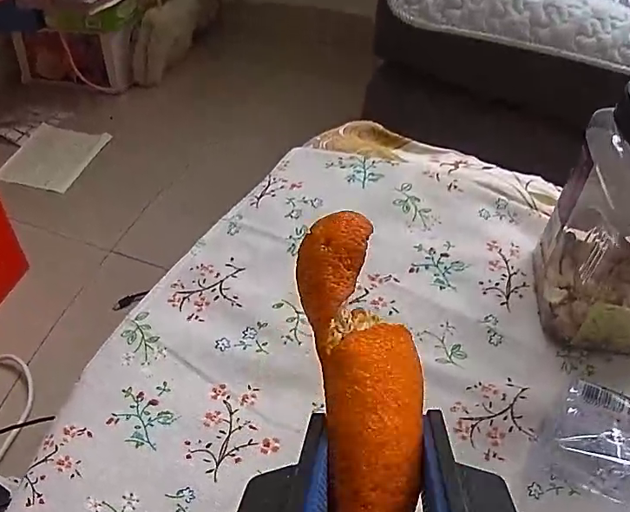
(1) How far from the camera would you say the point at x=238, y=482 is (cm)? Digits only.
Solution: 25.8
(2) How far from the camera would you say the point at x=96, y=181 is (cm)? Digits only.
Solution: 83.8
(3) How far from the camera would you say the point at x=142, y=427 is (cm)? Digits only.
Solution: 27.7
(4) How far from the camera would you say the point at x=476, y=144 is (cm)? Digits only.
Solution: 56.2
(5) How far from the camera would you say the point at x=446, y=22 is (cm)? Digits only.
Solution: 52.1
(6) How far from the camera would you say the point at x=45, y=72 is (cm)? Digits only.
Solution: 106.4
